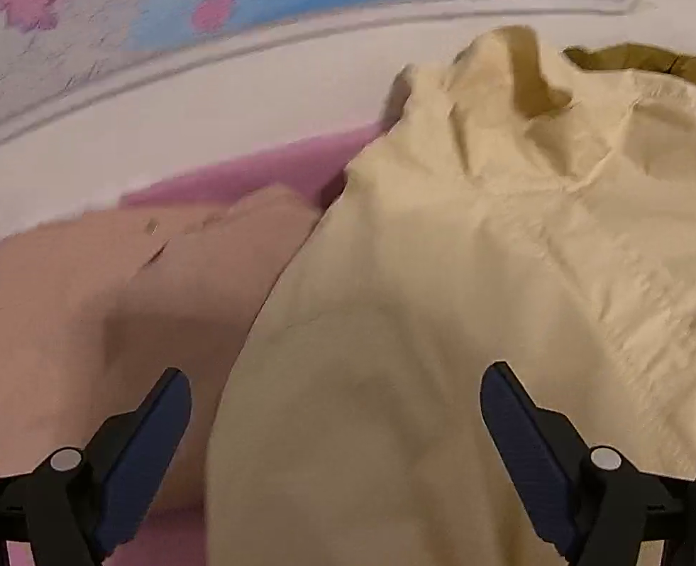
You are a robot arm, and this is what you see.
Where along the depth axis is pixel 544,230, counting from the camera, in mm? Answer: 301 mm.
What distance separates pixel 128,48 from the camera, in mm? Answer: 262 mm.
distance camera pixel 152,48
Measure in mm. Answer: 269 mm.
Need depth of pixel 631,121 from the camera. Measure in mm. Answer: 334 mm.
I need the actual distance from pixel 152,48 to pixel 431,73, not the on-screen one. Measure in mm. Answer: 239 mm.
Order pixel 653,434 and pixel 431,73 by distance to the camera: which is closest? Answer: Pixel 653,434.
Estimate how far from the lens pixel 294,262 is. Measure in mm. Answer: 277 mm.
